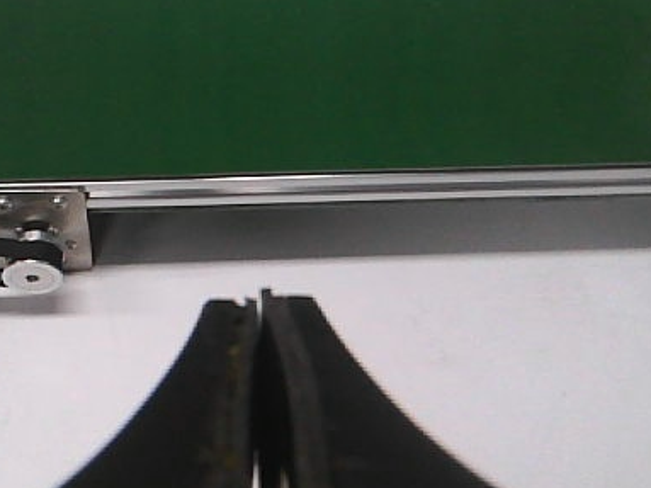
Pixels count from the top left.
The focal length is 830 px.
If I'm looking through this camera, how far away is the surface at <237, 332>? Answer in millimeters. Around 110 mm.
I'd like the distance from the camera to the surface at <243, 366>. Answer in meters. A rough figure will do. 0.10 m or so.
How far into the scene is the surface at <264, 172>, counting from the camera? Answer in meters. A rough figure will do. Looks like 0.39 m.
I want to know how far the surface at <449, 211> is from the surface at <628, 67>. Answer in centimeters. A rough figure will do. It comes to 12 cm.
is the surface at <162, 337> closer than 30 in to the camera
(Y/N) Y
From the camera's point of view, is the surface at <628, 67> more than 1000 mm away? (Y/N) N
